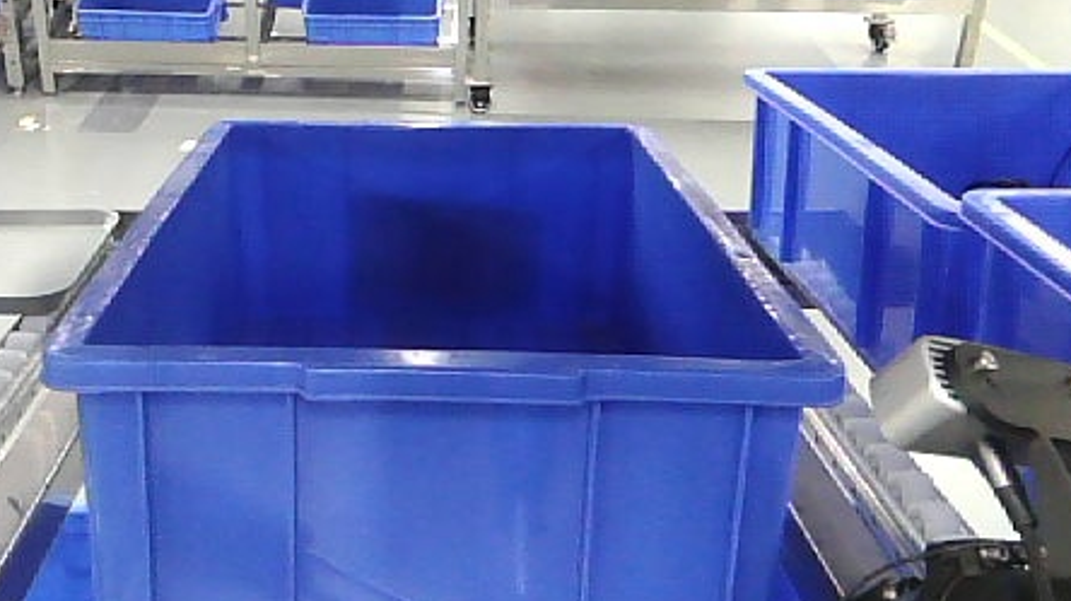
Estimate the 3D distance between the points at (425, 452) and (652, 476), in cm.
10.4
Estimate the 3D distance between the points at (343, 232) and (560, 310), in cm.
19.1
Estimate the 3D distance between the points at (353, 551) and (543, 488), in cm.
9.4
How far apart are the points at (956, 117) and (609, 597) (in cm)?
83.7
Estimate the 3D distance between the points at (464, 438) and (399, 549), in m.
0.065
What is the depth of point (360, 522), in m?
0.555
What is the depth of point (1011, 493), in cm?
30.3
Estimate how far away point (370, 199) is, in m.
0.970
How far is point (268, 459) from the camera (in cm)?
54.4
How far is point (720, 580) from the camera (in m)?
0.559
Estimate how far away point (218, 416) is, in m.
0.537
